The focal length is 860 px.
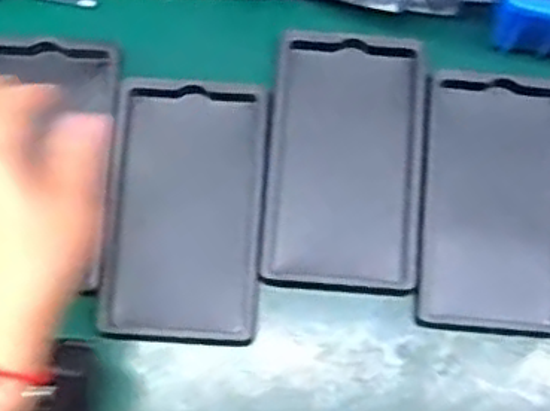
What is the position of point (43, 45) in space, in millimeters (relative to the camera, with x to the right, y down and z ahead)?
(-144, -99, 545)

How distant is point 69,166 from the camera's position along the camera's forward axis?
1.370ft

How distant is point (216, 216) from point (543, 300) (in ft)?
0.67

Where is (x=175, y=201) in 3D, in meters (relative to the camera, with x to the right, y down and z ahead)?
(-0.061, -0.002, 0.531)

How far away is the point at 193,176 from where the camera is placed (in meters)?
0.54

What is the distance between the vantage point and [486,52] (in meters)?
0.56

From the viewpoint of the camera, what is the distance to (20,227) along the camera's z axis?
0.40m

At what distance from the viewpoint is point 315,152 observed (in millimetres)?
537

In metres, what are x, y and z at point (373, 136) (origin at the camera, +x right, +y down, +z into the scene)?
(0.061, -0.043, 0.541)

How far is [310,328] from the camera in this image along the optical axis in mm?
511

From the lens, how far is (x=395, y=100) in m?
0.54

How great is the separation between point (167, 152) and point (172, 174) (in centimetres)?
1.5

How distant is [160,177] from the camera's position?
1.759ft

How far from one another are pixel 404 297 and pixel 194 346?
5.11 inches

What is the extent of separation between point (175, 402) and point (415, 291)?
159 millimetres

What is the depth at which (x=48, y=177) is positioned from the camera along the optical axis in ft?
1.34

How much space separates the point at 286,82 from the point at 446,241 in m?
0.14

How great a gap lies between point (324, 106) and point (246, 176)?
0.07 metres
